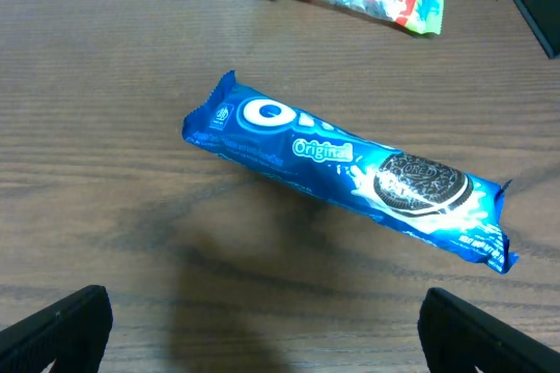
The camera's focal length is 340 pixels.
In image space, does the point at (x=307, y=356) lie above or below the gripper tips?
below
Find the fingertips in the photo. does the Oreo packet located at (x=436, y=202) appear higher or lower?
higher
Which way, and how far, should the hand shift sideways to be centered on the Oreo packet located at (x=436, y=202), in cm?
8.7cm to the right
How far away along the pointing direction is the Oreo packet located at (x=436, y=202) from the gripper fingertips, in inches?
3.0in
